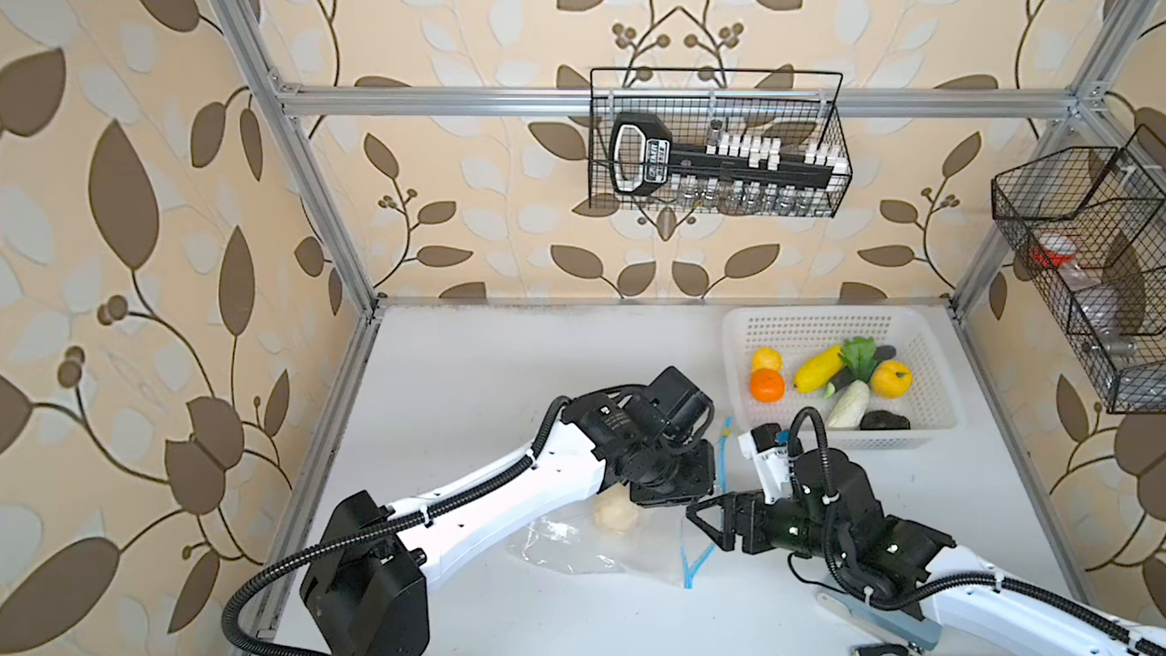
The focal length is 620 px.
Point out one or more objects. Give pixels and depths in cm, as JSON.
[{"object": "black tool in wire basket", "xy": [641, 170], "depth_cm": 87.6}, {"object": "dark eggplant toy", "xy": [875, 418], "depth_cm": 99.0}, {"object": "yellow orange with green stem", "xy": [893, 378], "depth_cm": 104.2}, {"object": "red item in wire basket", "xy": [1057, 250], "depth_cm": 82.3}]
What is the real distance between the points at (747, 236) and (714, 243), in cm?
6.1
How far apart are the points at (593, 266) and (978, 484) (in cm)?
75.6
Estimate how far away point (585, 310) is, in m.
1.227
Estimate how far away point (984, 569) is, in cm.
55.3
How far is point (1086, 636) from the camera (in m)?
0.471
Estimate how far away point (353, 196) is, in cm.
108.9
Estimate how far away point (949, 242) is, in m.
1.159
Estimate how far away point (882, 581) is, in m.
0.592
